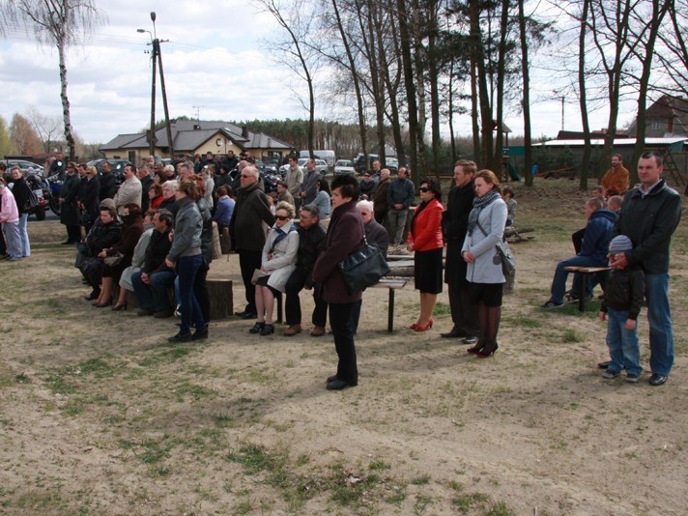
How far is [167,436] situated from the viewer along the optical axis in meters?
4.71

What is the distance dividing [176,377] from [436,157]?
2257cm

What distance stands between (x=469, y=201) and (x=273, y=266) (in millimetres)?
2262

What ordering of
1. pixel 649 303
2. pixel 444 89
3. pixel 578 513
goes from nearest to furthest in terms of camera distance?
pixel 578 513, pixel 649 303, pixel 444 89

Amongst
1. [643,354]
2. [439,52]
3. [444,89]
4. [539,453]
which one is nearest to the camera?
[539,453]

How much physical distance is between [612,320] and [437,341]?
1.92 meters

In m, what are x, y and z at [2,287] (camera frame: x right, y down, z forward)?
(-5.25, 0.45, 10.18)

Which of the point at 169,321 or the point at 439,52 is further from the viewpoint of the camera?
the point at 439,52

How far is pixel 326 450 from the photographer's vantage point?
4414 mm

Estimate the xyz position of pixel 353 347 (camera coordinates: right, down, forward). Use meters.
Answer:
(0.08, 0.75, 5.54)

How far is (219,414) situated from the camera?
5097 millimetres

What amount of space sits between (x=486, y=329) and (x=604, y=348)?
1313 millimetres

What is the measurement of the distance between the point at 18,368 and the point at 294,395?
2799 mm

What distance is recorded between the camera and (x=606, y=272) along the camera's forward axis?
27.2 feet

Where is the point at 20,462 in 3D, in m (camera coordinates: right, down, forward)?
(-2.07, 1.31, 4.23)

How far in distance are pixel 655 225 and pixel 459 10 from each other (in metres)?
18.4

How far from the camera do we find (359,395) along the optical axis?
17.8ft

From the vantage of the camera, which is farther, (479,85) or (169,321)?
(479,85)

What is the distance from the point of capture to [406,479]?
13.1ft

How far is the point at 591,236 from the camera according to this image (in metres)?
8.33

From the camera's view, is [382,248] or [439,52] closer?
[382,248]

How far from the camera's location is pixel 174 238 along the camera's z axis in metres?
6.89

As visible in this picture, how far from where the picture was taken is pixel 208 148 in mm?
74683
